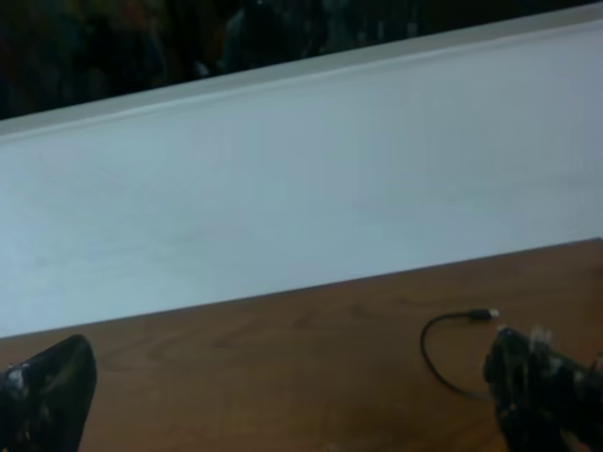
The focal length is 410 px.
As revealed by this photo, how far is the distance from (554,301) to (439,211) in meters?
0.217

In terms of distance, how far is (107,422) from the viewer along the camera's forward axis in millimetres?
556

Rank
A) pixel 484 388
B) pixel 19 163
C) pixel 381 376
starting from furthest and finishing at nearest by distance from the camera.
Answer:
pixel 19 163 → pixel 381 376 → pixel 484 388

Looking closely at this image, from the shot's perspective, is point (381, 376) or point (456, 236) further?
point (456, 236)

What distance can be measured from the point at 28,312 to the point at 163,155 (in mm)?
412

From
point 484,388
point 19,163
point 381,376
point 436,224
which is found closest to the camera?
point 484,388

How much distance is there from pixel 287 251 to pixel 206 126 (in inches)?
9.92

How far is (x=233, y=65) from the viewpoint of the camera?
0.690m

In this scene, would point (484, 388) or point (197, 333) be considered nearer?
point (484, 388)

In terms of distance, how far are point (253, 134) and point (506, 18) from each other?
0.453 metres

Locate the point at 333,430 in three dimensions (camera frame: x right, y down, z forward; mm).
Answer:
(39, 250, 500)

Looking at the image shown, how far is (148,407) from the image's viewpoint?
567mm

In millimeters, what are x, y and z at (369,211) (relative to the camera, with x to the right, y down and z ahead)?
(114, -24, 693)

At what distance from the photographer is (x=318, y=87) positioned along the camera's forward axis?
23.37 inches

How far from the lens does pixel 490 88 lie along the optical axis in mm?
615

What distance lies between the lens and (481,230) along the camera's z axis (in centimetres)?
72.8

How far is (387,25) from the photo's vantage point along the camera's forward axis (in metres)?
0.676

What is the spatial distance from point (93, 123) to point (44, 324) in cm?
41.1

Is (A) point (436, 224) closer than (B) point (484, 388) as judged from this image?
No

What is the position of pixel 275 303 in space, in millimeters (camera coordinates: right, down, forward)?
(-47, 138, 730)

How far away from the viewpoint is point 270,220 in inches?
26.93

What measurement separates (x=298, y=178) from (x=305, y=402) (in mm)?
330

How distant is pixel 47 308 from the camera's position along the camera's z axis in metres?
0.724
